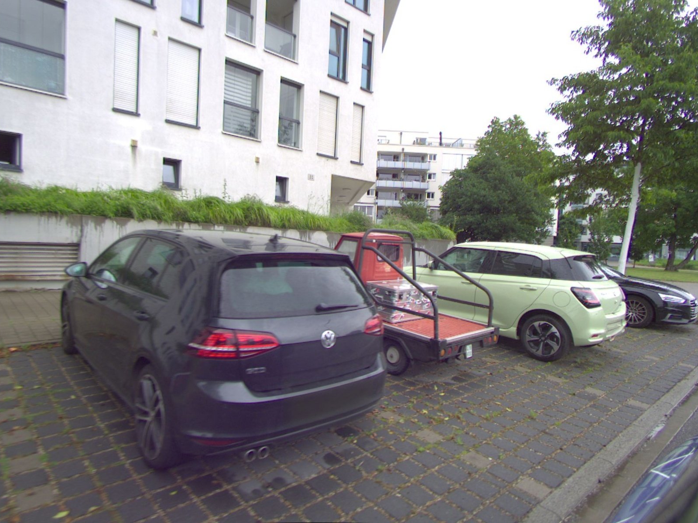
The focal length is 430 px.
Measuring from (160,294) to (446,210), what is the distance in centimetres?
5183

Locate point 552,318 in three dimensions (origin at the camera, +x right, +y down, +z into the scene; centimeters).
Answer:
(268, 73, 594)

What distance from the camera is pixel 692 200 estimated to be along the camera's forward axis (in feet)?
117

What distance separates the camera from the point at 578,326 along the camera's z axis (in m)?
5.71

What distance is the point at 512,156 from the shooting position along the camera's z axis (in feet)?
156

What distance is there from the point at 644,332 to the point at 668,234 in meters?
37.4

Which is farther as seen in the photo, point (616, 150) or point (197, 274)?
point (616, 150)

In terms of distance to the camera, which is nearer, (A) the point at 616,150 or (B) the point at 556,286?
(B) the point at 556,286

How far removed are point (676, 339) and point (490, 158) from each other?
4290 cm

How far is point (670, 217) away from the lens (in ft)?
117

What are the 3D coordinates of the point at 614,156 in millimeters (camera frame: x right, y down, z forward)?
(7614, -2927, 13056)

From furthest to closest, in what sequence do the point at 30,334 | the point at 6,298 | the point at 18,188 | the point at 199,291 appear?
the point at 18,188, the point at 6,298, the point at 30,334, the point at 199,291

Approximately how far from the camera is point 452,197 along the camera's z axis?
47.8 metres

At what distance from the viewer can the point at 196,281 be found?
260cm

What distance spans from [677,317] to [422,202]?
53.1 meters

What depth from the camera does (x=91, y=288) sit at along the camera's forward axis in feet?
13.1

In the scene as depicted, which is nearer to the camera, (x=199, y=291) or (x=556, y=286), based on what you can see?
(x=199, y=291)

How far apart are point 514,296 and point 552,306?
0.51 meters

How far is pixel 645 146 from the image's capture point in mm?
12012

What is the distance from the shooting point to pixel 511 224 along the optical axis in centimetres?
4198

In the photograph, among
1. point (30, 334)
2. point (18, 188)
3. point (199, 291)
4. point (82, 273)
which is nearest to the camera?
point (199, 291)

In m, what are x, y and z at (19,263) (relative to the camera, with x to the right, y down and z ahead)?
(-6.03, 0.04, 7.50)

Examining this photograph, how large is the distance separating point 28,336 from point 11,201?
379cm
